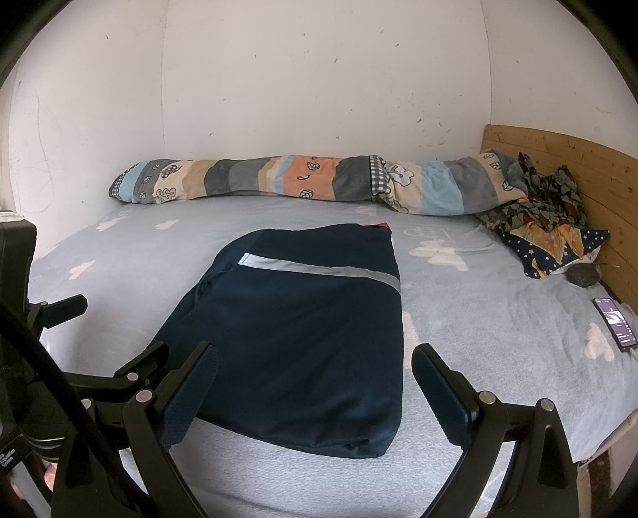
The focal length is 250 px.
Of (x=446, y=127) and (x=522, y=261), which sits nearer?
(x=522, y=261)

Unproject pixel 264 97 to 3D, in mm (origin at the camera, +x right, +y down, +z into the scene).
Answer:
(-272, -945, 1043)

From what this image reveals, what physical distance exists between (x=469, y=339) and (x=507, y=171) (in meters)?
0.60

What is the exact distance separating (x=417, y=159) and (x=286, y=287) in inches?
48.39

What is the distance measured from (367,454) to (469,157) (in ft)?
3.09

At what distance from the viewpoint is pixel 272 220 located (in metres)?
0.62

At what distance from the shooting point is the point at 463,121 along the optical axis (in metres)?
0.97

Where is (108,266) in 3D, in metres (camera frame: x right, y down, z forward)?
(-0.490, -0.019, 0.427)

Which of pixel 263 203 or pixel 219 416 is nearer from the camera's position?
pixel 219 416

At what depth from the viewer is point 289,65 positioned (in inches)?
36.47

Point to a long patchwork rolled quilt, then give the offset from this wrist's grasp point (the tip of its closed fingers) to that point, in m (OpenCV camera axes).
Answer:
[303, 183], offset (-0.039, -0.328, 0.623)

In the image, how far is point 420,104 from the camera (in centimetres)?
97.2

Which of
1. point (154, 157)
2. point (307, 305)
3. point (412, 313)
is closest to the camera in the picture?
point (307, 305)

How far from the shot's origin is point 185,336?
0.730 ft

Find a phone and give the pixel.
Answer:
(616, 325)

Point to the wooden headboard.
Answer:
(590,167)

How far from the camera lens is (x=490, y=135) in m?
0.91

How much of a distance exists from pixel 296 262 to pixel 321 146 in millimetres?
1087

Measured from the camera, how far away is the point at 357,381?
18.7 cm

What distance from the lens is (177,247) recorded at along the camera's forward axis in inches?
19.46
